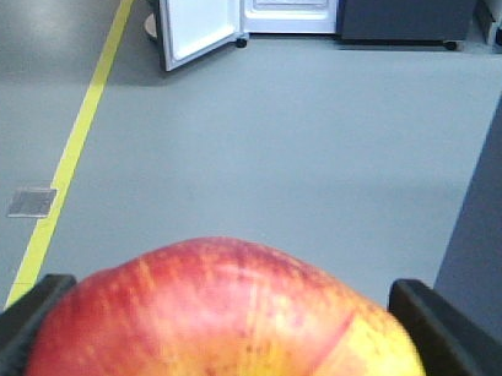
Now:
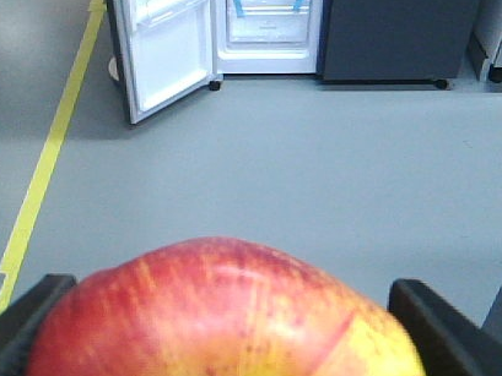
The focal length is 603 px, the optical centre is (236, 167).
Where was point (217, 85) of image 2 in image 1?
[244, 42]
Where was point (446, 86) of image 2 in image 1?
[455, 47]
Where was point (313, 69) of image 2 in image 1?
[332, 29]
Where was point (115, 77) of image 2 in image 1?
[152, 33]
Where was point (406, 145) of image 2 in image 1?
[415, 96]
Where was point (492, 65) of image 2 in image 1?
[499, 28]
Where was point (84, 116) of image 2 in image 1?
[123, 67]
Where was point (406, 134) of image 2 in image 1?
[416, 86]
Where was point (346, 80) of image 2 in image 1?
[362, 39]
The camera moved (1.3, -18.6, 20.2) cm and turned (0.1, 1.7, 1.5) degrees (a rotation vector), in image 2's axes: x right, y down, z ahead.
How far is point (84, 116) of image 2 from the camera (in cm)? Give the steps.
Match in image 1: (123, 67)
Lens distortion: small
With the camera's turn undone = (123, 67) rotated by (-0.1, -1.7, -1.5) degrees = (102, 71)
Shift in y = 71 - 116 = -45 px
Pixels from centre = 71 - 167 = -96 px
Depth = (focal length · move down - pixels from centre · move ahead) / shift = (603 · (-18.6) - (-96) · 20.2) / (-45) = (-11215.8 - (-1939.2)) / (-45) = -9276.6 / (-45) = 206.1 cm
